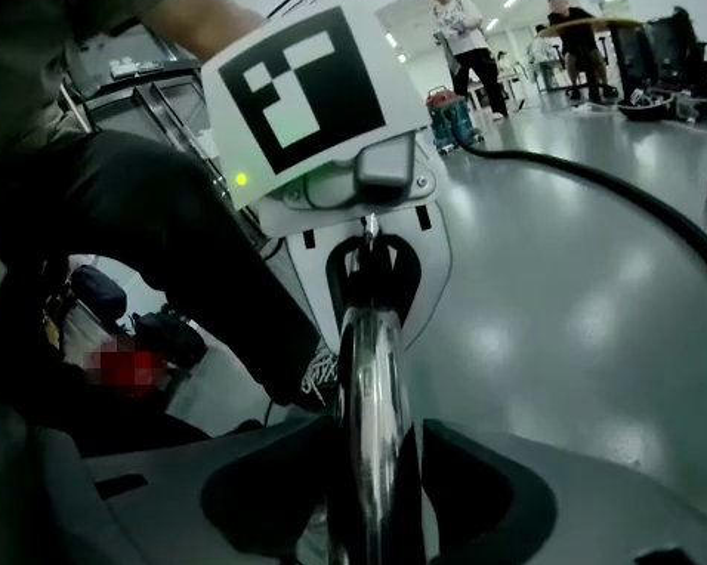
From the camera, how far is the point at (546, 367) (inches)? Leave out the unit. 9.9
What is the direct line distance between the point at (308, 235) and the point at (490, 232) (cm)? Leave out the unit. 60.9
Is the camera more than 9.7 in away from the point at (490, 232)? yes
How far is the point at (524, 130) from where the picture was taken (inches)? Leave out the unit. 47.7
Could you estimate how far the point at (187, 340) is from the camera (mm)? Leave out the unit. 1147
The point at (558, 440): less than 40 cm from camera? yes
